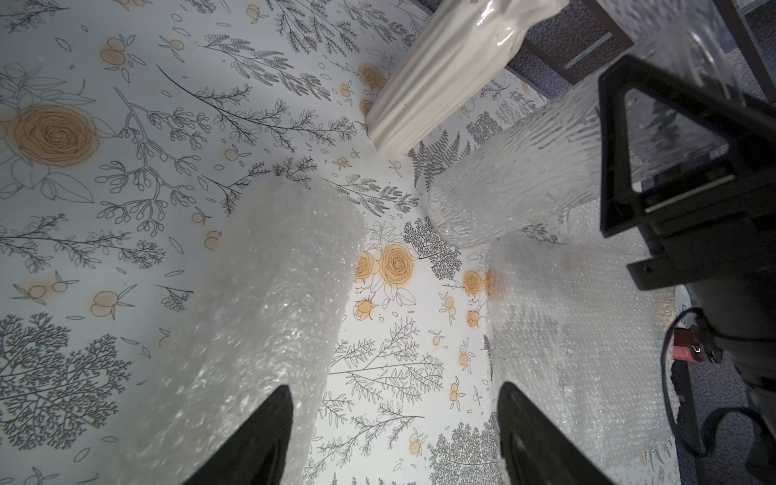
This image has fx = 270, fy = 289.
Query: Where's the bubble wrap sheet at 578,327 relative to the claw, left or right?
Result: right
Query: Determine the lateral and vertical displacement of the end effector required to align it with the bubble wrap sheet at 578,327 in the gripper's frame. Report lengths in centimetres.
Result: 27.9 right, 20.4 down
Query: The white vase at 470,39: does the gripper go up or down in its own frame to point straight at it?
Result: up
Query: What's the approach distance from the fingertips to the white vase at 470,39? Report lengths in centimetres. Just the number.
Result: 14.1
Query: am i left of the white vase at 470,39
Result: Yes.
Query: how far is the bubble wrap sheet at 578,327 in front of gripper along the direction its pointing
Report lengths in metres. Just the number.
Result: 0.247
